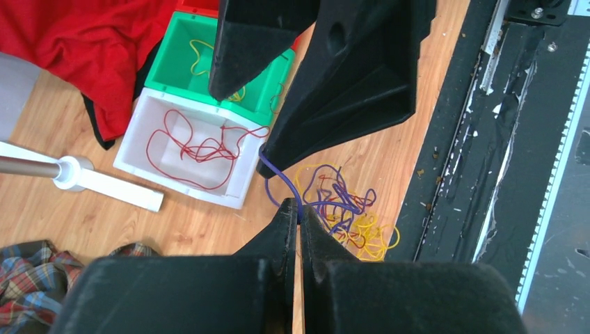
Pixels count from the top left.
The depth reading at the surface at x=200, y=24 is 42.7 cm.
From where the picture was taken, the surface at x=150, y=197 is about 45.5 cm away.
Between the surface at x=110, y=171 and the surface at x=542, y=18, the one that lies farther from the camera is the surface at x=110, y=171.
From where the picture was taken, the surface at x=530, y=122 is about 38.3 cm away.
